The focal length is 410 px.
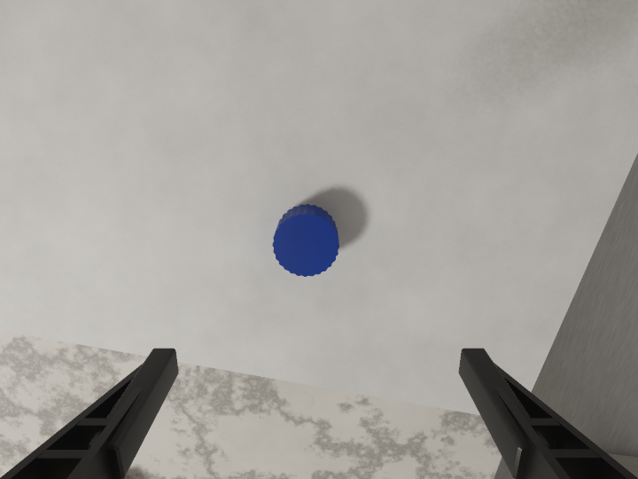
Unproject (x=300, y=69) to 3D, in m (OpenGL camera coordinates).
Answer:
(-0.011, 0.098, -0.235)

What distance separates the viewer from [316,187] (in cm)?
25.7

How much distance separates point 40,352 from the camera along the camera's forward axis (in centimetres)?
29.4

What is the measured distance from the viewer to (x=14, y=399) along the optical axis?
1.006ft

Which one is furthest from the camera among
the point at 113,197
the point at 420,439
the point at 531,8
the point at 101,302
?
the point at 420,439

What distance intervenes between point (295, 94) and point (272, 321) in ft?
0.50

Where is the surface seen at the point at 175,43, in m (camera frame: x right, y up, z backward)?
(-0.082, 0.111, -0.231)

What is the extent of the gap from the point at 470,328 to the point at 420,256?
0.07 meters

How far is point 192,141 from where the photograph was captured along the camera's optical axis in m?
0.25

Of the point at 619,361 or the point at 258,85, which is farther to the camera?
the point at 619,361

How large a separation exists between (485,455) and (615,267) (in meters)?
0.87

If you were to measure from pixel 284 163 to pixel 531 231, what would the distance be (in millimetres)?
166

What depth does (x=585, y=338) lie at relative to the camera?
3.377 feet

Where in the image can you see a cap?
(306, 240)

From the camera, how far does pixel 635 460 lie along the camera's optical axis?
1.13 metres

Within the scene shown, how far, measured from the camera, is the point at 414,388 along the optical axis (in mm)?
303

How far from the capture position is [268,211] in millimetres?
261

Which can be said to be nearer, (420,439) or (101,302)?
(101,302)
